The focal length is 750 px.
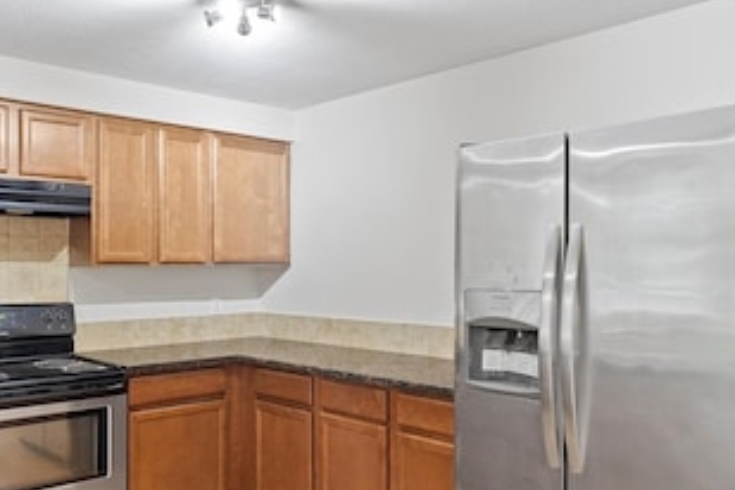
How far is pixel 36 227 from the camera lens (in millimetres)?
3591

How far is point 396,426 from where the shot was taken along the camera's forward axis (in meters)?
3.06

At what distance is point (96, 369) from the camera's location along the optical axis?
3.19 metres

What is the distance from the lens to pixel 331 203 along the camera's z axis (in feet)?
13.9

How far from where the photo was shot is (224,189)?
409cm

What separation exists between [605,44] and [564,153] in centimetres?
108

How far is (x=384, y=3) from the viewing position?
8.90ft

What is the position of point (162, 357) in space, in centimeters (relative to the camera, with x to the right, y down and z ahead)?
(-101, 56, 359)

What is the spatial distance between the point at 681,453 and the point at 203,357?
2.29 metres

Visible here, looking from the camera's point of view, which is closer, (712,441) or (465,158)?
(712,441)

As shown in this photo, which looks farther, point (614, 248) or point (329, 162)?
point (329, 162)

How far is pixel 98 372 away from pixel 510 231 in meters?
1.89

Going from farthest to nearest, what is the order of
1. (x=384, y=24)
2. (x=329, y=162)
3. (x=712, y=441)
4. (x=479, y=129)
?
(x=329, y=162) > (x=479, y=129) > (x=384, y=24) > (x=712, y=441)

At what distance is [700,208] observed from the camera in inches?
78.5

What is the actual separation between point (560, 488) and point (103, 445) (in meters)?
1.96

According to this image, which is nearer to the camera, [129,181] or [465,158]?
[465,158]

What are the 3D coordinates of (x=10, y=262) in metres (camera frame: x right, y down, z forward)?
(-1.74, 0.09, 3.48)

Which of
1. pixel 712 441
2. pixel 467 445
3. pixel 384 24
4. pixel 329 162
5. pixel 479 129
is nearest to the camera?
pixel 712 441

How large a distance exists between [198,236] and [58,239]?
717mm

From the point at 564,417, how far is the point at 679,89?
1429mm

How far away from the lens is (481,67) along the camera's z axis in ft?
11.6

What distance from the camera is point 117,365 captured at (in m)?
3.33

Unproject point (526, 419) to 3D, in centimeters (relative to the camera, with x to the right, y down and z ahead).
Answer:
(47, 53, 231)
